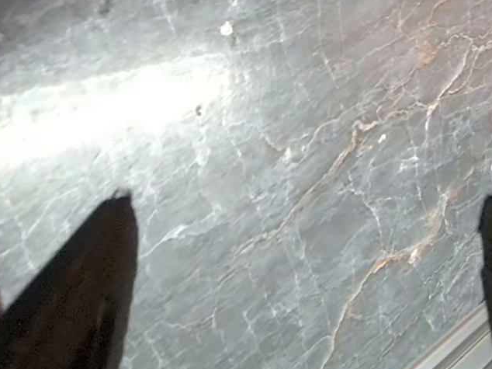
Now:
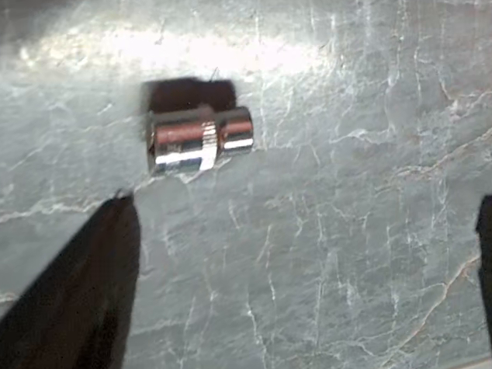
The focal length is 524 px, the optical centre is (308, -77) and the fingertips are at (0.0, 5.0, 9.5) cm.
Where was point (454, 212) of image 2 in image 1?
[319, 260]
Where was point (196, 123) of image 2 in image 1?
out of view
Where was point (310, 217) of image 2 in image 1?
[139, 349]
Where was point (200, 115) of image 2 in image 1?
out of view
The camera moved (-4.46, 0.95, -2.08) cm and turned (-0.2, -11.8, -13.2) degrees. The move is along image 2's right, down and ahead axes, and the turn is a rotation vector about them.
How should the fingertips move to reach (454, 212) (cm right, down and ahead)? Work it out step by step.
Match in image 1: (319, 260)
Lens distortion: small
With the camera's turn undone = (319, 260) rotated by (0.2, 11.8, 13.2) degrees = (349, 267)
Disparity in x = 349 - 454 = -105 px
Pixels from centre = 349 - 308 = 41 px
Depth = (focal length * move right - pixels from centre * move ahead) / disparity = (524 * (-4.46) - 41 * (-2.08)) / (-105) = (-2337.04 - (-85.28)) / (-105) = -2251.76 / (-105) = 21.4 cm
Right of the camera: about 6.0 cm
Down from the camera: about 11.1 cm
From the fingertips = (right, down, depth) - fingertips = (6.0, 11.1, 21.4) - (0.0, 5.0, 9.5) = (6.0, 6.1, 11.9) cm
Is that point where the fingertips would close? no
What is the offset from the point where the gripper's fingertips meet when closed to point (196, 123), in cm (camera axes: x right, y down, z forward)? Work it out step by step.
Match in image 1: out of view, so can't triangulate
Estimated depth: about 14.7 cm
Right of the camera: about -3.1 cm
Down from the camera: about 5.2 cm
From the fingertips = (right, down, depth) - fingertips = (-3.1, 5.2, 14.7) - (0.0, 5.0, 9.5) = (-3.1, 0.2, 5.2) cm
Is that point where the fingertips would close? no
